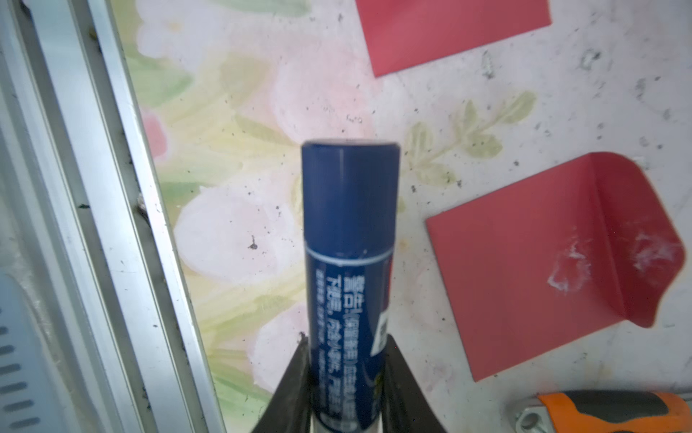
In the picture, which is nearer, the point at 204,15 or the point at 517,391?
the point at 204,15

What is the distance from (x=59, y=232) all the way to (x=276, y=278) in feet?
0.41

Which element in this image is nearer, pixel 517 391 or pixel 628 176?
pixel 628 176

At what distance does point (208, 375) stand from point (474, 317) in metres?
0.17

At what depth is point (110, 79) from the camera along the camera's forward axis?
0.14m

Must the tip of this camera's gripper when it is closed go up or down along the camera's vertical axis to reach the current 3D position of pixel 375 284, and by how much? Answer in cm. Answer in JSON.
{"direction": "up", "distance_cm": 3.3}

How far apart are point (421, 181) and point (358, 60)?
0.07m

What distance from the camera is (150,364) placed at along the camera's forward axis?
15.0cm

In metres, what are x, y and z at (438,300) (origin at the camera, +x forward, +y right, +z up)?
(0.156, 0.062, -0.053)

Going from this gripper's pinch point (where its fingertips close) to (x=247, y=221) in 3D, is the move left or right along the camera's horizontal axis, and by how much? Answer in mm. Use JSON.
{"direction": "left", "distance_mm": 58}

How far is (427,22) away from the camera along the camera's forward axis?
13.9 cm

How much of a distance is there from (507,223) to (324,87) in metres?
0.14

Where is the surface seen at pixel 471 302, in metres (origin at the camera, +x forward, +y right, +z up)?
(0.156, 0.083, -0.055)

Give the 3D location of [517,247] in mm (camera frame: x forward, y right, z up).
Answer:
(154, 111, -21)

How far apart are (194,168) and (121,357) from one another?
0.12 meters

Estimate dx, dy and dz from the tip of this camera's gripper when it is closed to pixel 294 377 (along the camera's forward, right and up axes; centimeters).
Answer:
(-2.8, -1.4, 0.8)

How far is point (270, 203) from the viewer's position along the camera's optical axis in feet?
0.48

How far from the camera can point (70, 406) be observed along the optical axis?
146 millimetres

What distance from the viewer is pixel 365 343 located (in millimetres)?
66

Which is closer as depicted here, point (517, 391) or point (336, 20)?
point (336, 20)

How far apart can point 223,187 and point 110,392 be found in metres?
0.14

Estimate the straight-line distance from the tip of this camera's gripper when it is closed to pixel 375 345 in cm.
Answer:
3.2

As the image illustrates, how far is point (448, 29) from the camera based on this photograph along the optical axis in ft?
0.46

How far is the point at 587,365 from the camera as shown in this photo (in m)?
0.17

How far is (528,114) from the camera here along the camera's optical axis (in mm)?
147
